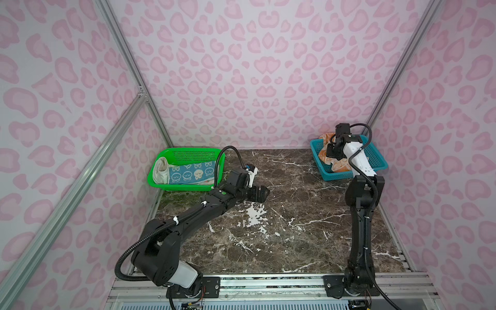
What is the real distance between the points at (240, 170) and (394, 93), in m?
0.851
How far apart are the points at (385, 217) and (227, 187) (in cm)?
83.3
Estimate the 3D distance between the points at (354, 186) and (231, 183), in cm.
42.2
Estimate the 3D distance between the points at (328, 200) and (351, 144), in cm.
34.8
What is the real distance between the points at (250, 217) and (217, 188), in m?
0.354
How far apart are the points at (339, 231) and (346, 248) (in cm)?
7.7
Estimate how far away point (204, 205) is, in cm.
55.7
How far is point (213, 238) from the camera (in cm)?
87.4
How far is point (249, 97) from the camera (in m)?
1.007
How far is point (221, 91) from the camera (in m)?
0.979
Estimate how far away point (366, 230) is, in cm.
66.4
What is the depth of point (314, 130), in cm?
117.2
